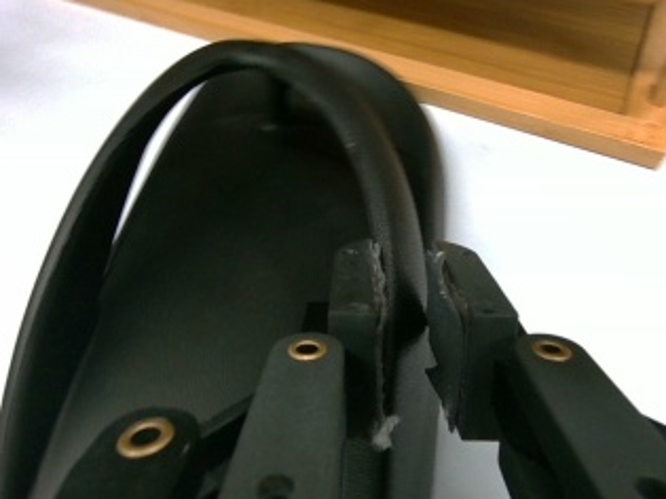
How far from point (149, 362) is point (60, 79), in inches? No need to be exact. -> They're about 8 inches apart.
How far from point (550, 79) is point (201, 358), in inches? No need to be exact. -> They're about 8 inches apart.
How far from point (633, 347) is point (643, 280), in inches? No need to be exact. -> They're about 1 inch apart.
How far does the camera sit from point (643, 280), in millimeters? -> The camera is 159 millimeters from point (643, 280).
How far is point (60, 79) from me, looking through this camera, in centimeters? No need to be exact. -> It's 26 centimeters away.
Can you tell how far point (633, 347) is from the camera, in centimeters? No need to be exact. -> Maybe 14 centimeters.
